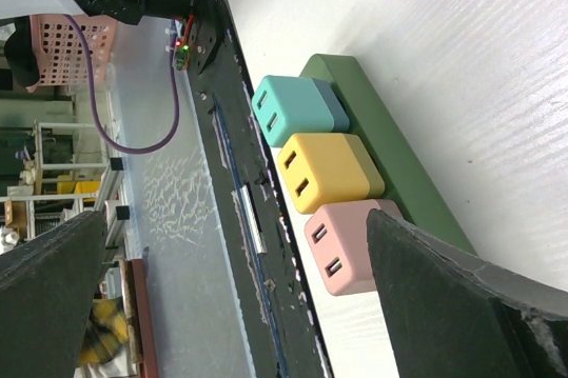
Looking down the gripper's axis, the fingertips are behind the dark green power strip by 6.2 cm.
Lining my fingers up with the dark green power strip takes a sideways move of 9.5 cm to the right.
